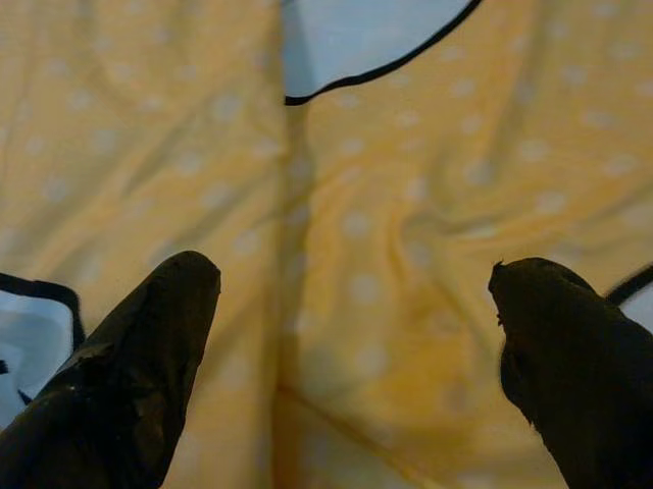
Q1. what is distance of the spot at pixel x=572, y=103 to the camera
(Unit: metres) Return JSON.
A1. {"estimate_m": 0.175}

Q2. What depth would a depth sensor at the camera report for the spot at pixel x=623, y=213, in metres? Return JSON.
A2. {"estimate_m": 0.149}

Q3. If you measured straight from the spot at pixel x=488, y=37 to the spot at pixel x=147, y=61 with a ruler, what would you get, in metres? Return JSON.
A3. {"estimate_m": 0.180}

